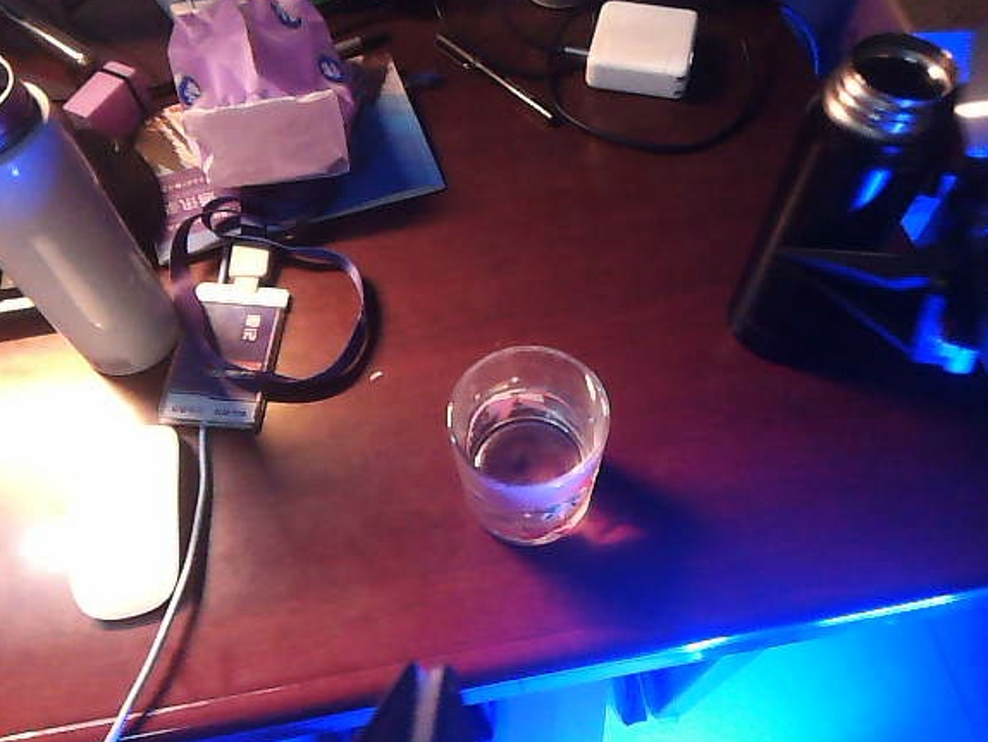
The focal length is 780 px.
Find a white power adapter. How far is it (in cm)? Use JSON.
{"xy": [637, 47], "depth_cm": 61.0}
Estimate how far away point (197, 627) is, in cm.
42.2
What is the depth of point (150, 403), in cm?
49.4
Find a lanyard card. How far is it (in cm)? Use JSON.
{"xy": [228, 350], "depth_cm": 50.4}
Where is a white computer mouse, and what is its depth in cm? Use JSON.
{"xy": [124, 529], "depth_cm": 44.2}
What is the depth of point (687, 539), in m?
0.442
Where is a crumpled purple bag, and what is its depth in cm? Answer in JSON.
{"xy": [264, 80], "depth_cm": 50.7}
